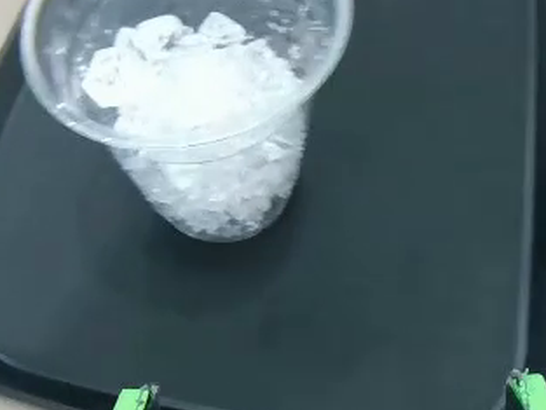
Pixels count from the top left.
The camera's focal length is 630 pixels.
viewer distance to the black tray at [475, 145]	10.1 inches.
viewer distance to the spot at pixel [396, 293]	9.1 inches.
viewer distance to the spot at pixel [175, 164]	6.9 inches.
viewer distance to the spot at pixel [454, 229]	9.5 inches.
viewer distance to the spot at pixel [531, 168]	9.9 inches.
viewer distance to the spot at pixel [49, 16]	6.4 inches.
